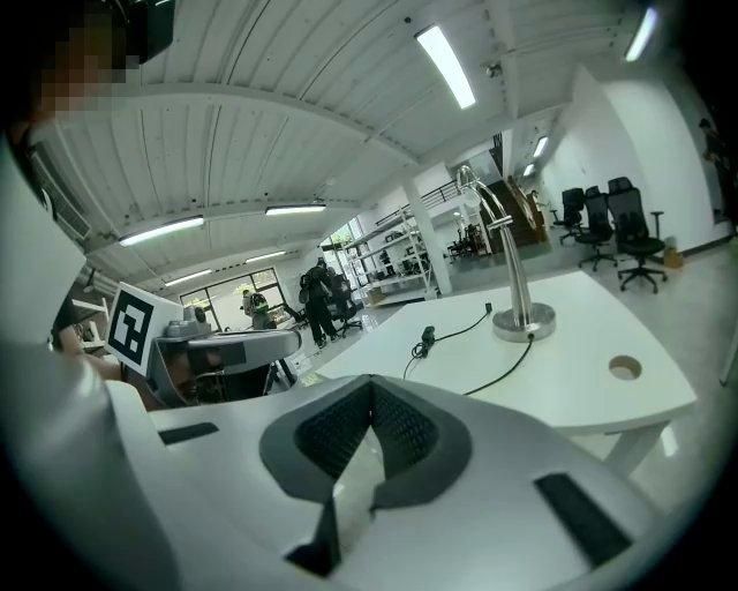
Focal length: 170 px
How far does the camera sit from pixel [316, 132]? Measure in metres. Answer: 1.62 meters
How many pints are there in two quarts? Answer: There are four pints in two quarts.
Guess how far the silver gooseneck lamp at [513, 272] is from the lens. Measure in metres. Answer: 0.32 meters
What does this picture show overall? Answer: A fisheye view past a gripper shows a white table with a few items on it in a large, bright indoor workspace with people and office chairs in the background.
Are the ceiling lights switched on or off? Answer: The ceiling lights are switched on.
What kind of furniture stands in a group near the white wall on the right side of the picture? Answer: Black office chairs
